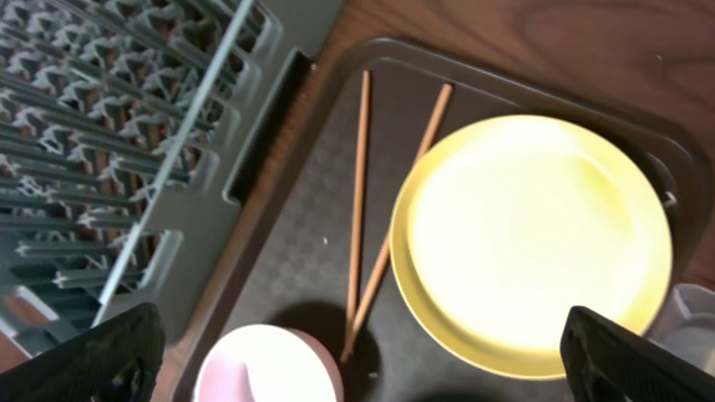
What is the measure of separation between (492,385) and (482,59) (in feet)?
0.84

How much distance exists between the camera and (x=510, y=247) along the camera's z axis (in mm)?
308

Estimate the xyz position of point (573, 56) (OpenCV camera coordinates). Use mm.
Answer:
(170, -114, 313)

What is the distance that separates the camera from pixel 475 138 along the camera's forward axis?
0.32 meters

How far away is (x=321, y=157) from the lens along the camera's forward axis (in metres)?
0.36

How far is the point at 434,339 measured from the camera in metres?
0.32

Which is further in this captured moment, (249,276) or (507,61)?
(249,276)

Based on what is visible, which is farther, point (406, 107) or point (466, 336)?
point (406, 107)

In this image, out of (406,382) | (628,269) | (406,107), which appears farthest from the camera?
(406,107)

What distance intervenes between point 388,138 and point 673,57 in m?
0.22

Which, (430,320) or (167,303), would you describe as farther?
(167,303)

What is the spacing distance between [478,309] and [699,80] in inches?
9.05

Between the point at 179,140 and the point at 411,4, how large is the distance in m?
0.23

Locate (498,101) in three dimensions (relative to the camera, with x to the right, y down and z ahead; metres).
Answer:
(0.114, -0.081, 0.325)

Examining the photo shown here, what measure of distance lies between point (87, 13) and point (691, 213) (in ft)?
1.96

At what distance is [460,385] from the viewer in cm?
30.7

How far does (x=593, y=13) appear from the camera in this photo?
12.31 inches

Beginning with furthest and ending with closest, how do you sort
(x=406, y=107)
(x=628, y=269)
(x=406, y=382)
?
(x=406, y=107)
(x=406, y=382)
(x=628, y=269)

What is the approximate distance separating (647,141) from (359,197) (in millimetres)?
220

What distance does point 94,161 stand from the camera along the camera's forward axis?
431mm

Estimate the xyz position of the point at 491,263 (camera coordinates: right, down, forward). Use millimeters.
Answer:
(103, 48, 310)

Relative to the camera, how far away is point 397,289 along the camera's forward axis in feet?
1.08

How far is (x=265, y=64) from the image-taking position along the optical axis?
331mm
